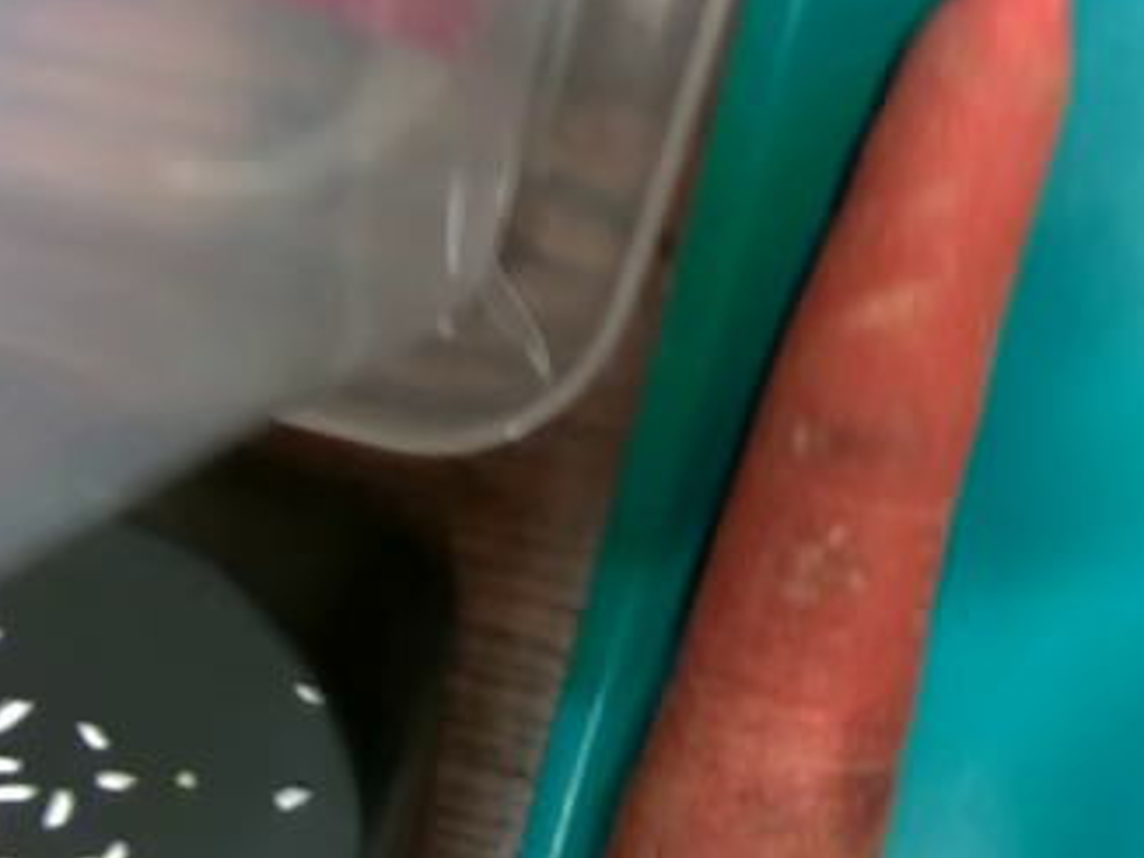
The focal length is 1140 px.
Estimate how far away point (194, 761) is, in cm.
14.5
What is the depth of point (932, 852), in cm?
12.9
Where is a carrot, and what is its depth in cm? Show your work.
Location: (750, 828)
Edge pixels: (720, 532), (937, 587)
Size in the image = sqrt((937 - 720)^2 + (587 - 532)^2) = 224 px
True size: about 2.1 cm
Distance = focal length * true size / size in the image = 1140 * 2.1 / 224 = 10.7 cm
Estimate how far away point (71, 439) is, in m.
0.133
